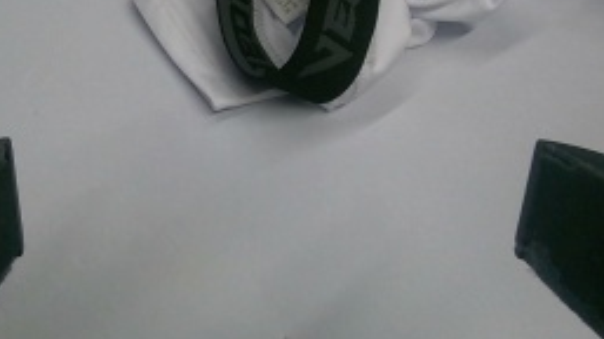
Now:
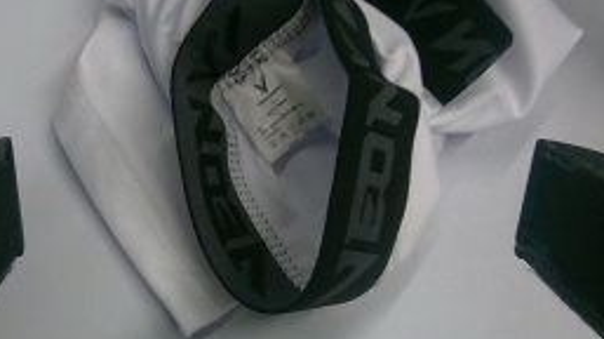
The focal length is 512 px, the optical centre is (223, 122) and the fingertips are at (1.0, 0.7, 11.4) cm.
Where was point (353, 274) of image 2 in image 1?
[331, 58]
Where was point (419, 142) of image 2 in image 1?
out of view
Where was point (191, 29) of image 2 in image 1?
out of view
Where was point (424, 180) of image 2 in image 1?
[395, 20]
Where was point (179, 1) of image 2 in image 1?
out of view
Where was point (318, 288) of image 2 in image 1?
[302, 59]
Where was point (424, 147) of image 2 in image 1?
[395, 0]
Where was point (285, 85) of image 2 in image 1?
out of view
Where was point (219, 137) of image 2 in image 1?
[247, 1]
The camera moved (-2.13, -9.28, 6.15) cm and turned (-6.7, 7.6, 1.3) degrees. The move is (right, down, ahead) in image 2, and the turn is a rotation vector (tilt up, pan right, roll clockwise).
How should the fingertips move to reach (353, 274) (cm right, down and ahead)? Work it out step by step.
Match in image 1: (331, 58)
Lens distortion: small
Without the rotation = (331, 58) rotated by (6.7, -7.6, -1.3) degrees = (261, -4)
Shift in y = -4 - 274 = -278 px
Pixels from centre = -4 - 122 = -126 px
Depth = (focal length * move down - pixels from centre * move ahead) / shift = (512 * (-9.28) - (-126) * 6.15) / (-278) = (-4751.36 - (-774.9)) / (-278) = -3976.46 / (-278) = 14.3 cm
Right of the camera = (x - centre x) * depth / focal length = (353 - 223) * 14.3 / 512 = 3.6 cm
Down from the camera = (y - centre y) * depth / focal length = (274 - 122) * 14.3 / 512 = 4.2 cm
From the fingertips = (right, down, depth) - fingertips = (3.6, 4.2, 14.3) - (1.0, 0.7, 11.4) = (2.6, 3.5, 2.9) cm
Would closing now pinch that exact spot? no
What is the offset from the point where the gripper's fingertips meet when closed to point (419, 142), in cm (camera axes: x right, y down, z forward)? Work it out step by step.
Match in image 1: out of view, so can't triangulate
Estimated depth ≈ 17.0 cm
Right of the camera = (x - centre x) * depth / focal length = (419 - 223) * 17.0 / 512 = 6.5 cm
Down from the camera = (y - centre y) * depth / focal length = (142 - 122) * 17.0 / 512 = 0.7 cm
From the fingertips = (right, down, depth) - fingertips = (6.5, 0.7, 17.0) - (1.0, 0.7, 11.4) = (5.5, 0.0, 5.6) cm
Would closing now pinch that exact spot? no
